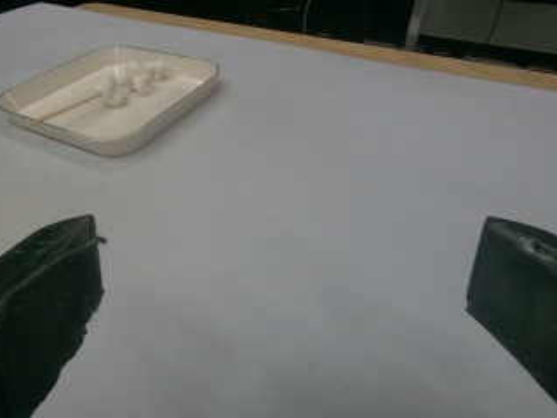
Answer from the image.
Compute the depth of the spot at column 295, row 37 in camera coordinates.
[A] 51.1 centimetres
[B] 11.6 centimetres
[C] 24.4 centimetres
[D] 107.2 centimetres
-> A
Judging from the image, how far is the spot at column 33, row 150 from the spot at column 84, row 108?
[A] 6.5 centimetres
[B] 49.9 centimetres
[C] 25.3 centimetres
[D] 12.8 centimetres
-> A
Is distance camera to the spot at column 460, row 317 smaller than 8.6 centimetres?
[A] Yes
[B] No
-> B
